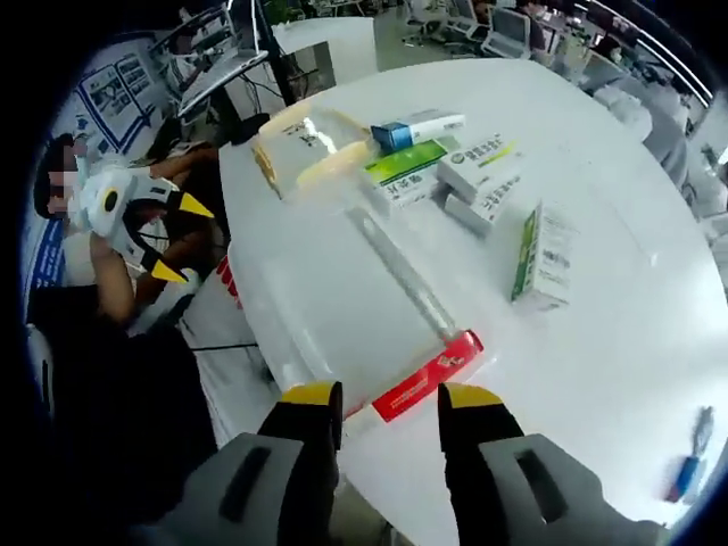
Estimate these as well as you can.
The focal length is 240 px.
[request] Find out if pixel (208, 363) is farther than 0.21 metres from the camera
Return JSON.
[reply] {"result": true}
